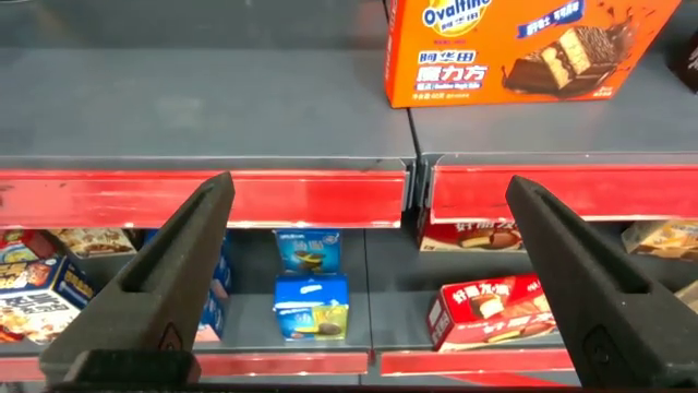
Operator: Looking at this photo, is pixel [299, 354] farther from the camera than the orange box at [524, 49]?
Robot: Yes
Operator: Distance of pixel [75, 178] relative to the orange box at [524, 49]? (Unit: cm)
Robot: 30.8 cm
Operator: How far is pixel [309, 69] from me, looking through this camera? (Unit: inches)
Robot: 12.0 in
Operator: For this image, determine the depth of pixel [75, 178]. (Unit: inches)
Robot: 9.2 in
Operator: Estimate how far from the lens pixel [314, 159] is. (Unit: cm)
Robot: 23.9 cm
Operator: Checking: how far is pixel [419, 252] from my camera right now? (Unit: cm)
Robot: 70.3 cm
